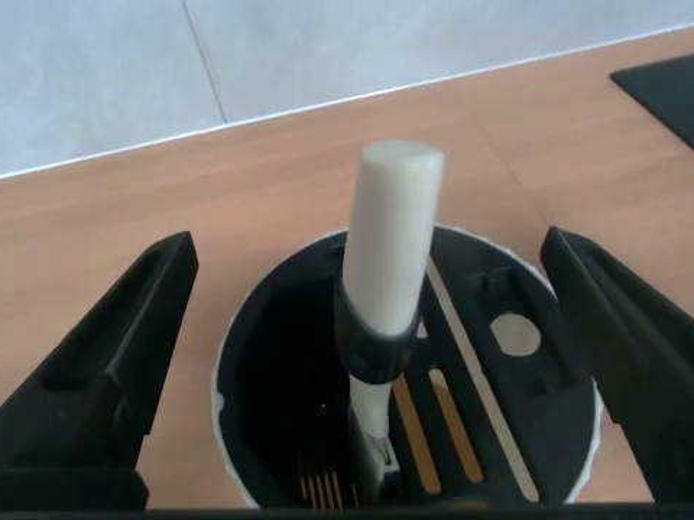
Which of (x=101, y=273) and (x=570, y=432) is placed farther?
(x=101, y=273)

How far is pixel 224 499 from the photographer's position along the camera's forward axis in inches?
12.46

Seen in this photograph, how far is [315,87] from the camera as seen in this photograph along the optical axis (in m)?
0.621

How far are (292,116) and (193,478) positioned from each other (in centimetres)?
45.2

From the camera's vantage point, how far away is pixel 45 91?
0.543 m

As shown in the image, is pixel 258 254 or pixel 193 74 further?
pixel 193 74

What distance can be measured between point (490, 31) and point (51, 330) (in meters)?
0.619

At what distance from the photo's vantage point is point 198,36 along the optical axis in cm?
54.1

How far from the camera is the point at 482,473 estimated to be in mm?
148

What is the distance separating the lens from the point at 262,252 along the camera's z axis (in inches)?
18.28

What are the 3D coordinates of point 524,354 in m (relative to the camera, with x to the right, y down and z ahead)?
(0.064, 0.035, 0.172)

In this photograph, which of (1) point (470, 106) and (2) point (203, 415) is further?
(1) point (470, 106)

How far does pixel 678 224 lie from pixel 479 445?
0.436m

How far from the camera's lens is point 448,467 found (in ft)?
0.485

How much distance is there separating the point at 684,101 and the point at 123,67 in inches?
27.04

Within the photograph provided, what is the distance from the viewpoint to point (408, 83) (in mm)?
647

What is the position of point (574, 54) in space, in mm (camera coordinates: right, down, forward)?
(326, -296, 682)

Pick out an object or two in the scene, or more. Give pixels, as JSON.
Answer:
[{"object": "cream handle", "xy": [393, 231]}]
